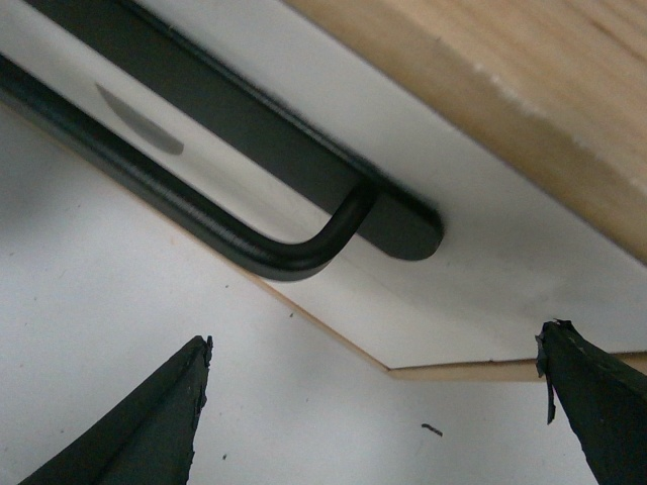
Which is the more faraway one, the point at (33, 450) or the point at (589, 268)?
Of the pair the point at (33, 450) and the point at (589, 268), the one farther out is the point at (33, 450).
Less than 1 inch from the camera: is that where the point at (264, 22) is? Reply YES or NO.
NO
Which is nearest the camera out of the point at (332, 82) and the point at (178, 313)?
Between the point at (332, 82) and the point at (178, 313), the one closer to the camera is the point at (332, 82).
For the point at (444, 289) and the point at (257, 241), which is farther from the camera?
Out of the point at (444, 289) and the point at (257, 241), the one further from the camera is the point at (444, 289).
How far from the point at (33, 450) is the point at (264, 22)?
Straight-line distance, the point at (264, 22) to the point at (33, 450): 9.3 inches.
